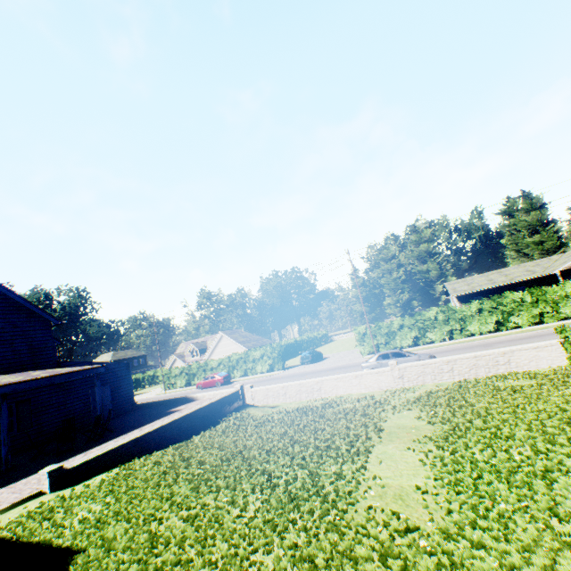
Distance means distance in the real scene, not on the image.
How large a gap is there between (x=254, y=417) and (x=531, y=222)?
86.1m

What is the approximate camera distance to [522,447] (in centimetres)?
551

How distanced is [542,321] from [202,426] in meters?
30.3

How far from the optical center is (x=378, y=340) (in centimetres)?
3200

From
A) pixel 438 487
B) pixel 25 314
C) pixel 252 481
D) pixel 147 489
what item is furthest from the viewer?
pixel 25 314

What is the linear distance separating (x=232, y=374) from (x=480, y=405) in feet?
114

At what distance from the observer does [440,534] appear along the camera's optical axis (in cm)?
368

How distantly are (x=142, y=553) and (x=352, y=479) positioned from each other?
3768mm

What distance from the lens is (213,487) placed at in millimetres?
6371

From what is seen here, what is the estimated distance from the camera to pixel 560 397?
8.08m

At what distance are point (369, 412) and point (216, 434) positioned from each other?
658cm

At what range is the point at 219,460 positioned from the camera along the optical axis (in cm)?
813

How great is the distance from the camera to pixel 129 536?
5211 mm

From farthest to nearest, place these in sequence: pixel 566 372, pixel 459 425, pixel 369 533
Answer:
pixel 566 372 > pixel 459 425 > pixel 369 533

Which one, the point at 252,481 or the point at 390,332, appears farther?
the point at 390,332

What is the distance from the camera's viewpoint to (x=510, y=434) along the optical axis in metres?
6.19

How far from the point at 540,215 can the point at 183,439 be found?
3548 inches

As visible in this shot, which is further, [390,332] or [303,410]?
[390,332]

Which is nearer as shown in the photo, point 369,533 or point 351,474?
point 369,533

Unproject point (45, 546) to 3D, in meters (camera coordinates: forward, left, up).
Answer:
(5.54, 4.65, -5.06)

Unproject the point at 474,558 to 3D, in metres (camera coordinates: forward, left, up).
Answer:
(3.17, -2.10, -3.04)

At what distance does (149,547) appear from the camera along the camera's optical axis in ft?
15.4

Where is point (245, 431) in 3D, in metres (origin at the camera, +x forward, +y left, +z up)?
(12.11, 1.68, -6.19)
